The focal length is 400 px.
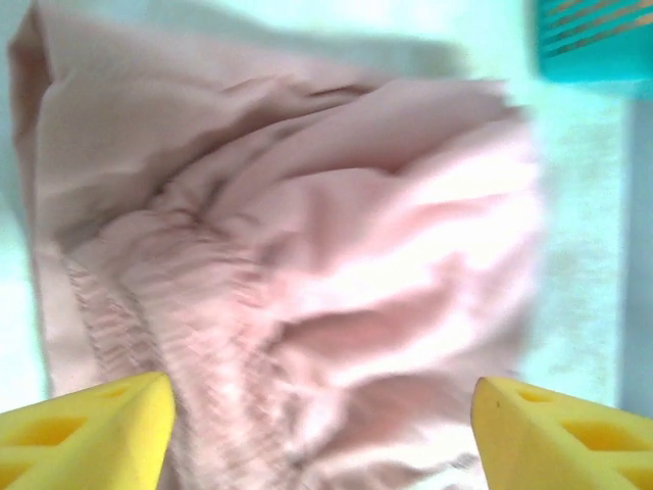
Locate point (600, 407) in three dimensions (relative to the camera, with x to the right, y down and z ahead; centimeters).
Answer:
(5.2, 3.0, 7.4)

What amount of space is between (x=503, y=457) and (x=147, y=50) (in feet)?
0.55

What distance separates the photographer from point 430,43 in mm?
252

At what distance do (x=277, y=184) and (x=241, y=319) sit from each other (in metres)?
0.05

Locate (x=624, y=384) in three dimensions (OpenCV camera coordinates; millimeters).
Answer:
(461, 205, 599)

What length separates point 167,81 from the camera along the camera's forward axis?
0.488 feet

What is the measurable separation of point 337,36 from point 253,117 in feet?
0.24

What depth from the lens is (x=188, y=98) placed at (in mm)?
152

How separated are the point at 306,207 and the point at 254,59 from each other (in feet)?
0.26

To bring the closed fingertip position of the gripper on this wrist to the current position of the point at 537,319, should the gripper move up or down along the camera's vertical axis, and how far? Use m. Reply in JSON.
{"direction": "down", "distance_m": 0.032}

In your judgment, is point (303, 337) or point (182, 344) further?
point (303, 337)

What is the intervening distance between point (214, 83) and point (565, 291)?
404 millimetres

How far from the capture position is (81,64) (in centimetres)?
13.4

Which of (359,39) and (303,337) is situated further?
(359,39)

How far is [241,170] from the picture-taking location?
15.4 cm

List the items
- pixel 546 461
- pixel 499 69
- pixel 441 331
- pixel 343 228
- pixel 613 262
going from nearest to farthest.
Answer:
pixel 546 461
pixel 343 228
pixel 441 331
pixel 499 69
pixel 613 262

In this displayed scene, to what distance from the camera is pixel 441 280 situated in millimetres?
179

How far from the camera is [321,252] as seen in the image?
14.4 cm

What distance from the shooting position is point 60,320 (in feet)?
0.46

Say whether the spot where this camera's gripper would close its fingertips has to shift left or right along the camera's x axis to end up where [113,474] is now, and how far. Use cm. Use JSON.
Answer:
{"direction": "left", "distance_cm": 3.7}

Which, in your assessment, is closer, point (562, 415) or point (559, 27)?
point (562, 415)

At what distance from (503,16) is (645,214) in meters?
0.43

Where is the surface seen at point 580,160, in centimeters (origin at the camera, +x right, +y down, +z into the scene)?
(27.1, -9.1, 41.4)

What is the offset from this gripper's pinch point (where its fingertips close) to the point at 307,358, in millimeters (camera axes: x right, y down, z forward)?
(-5, 7, 56)

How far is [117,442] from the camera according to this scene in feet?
0.23

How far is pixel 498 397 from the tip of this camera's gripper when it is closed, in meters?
0.04

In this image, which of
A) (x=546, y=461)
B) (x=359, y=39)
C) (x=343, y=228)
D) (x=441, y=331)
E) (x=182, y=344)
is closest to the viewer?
(x=546, y=461)
